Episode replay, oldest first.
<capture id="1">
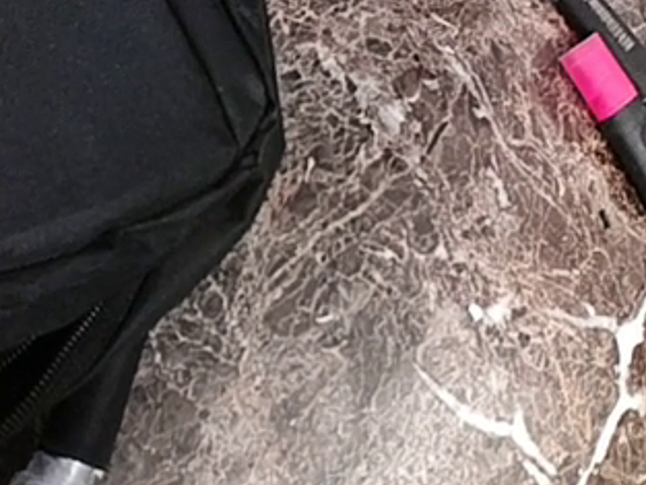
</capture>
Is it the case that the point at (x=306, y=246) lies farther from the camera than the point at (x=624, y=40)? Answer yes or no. no
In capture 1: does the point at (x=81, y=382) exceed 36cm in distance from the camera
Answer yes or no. no
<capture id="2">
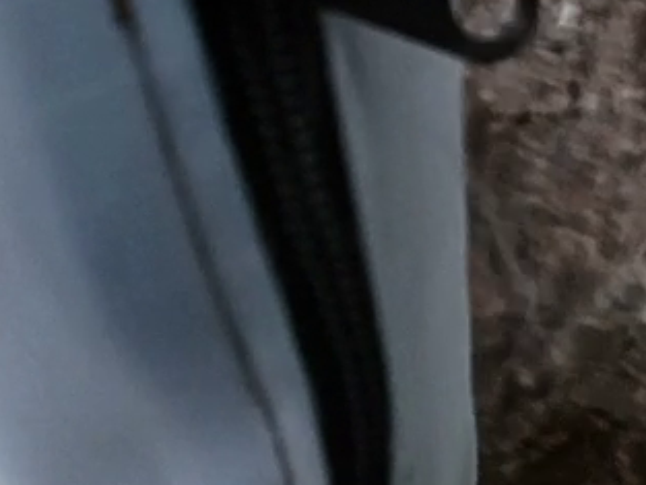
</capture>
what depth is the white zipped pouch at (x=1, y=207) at 7.0cm
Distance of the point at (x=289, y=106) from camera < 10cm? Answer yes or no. yes
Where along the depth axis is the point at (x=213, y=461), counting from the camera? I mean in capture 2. 7.7cm
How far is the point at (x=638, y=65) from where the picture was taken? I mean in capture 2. 6.8cm
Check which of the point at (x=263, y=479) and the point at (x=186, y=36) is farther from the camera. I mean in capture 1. the point at (x=263, y=479)
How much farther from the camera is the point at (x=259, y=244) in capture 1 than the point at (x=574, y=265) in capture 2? 14.5cm
